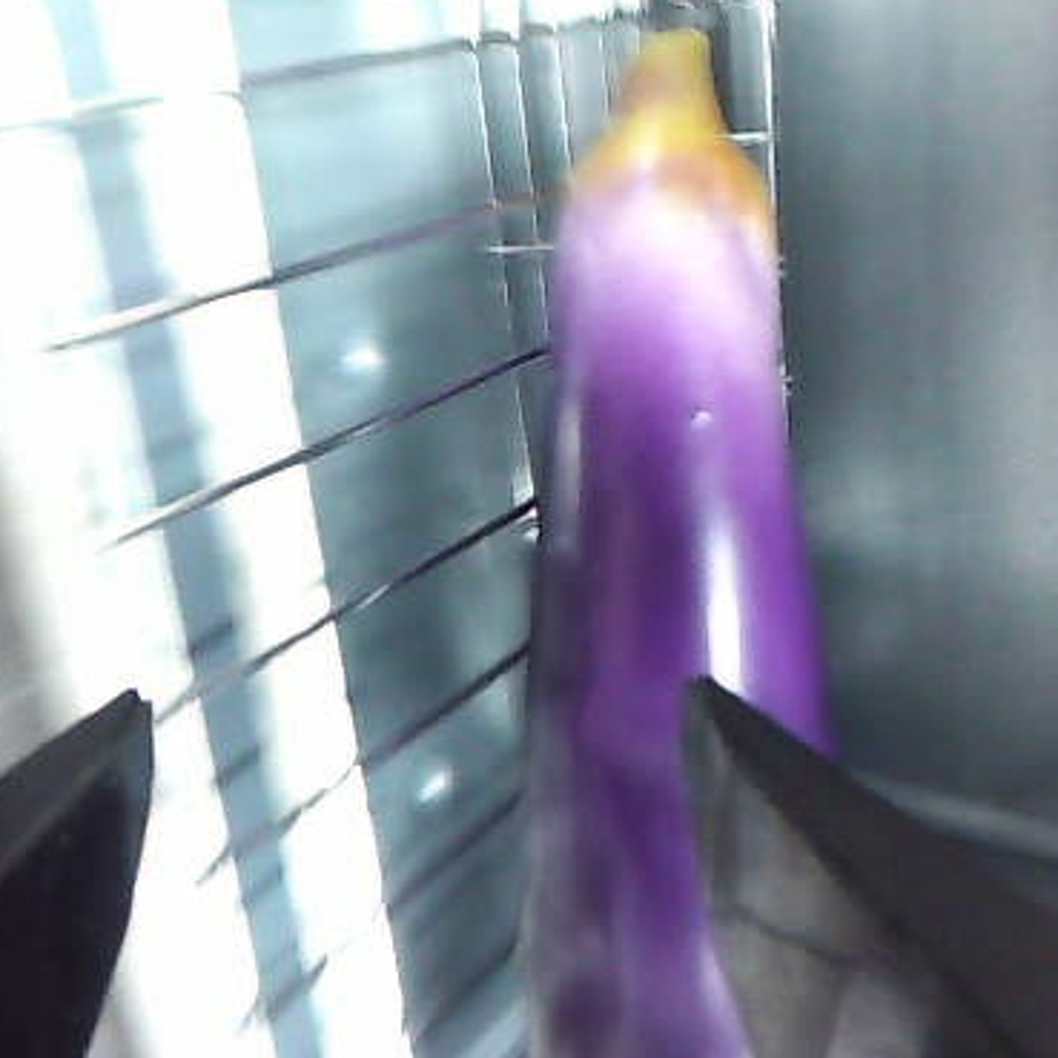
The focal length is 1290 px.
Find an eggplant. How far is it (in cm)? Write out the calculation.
Pixel: (666, 597)
Edges: (542, 570), (805, 574)
Size in pixels = √((805 - 542)² + (574 - 570)²) = 263 px
Actual size ≈ 3.7 cm
Distance = focal length · actual size / size in pixels = 1290 · 3.7 / 263 = 18.1 cm
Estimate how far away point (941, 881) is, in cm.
8.4
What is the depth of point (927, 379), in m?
0.29
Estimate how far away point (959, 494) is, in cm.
29.6
